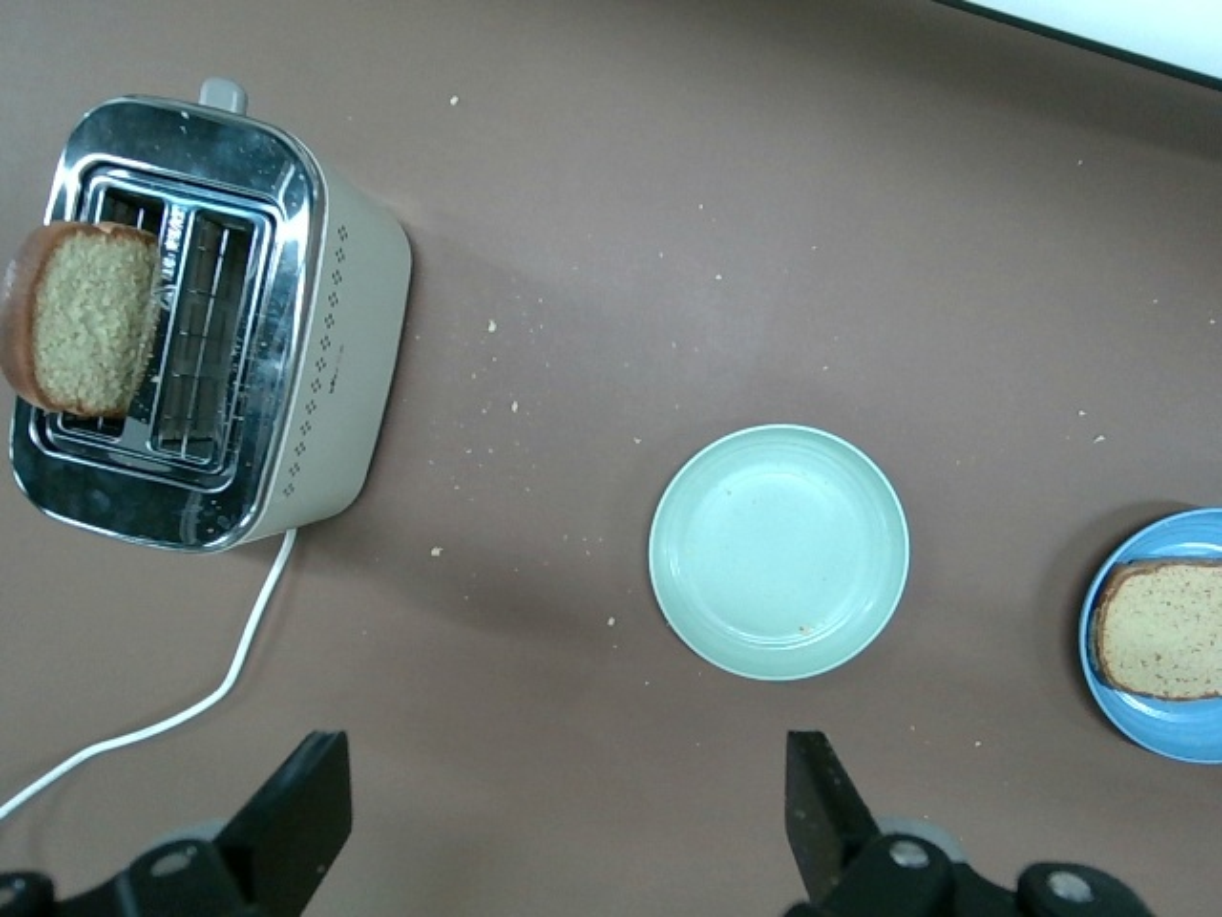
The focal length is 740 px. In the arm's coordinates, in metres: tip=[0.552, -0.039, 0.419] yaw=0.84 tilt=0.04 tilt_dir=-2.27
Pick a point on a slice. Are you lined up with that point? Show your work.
Slice: at (79, 304)
Spot straight below the gripper: (628, 496)
Offset right in the picture ~ -0.282 m
Offset up in the picture ~ 0.132 m
Picture right, in the arm's axes = (cos(yaw), sin(yaw)) = (cos(0.84), sin(0.84)) = (0.667, 0.745)
Picture up, in the arm's axes = (-sin(yaw), cos(yaw)) = (-0.745, 0.667)
Move = offset right * picture right + offset up * picture up = -0.282 * (0.667, 0.745) + 0.132 * (-0.745, 0.667) = (-0.286, -0.122) m
Goal = tip + move = (0.552, -0.039) + (-0.286, -0.122) = (0.266, -0.161) m
Length of the move = sqrt((-0.286)**2 + (-0.122)**2) = 0.311 m
Lined up (within 0.02 m)? 0.311 >= 0.02, so no
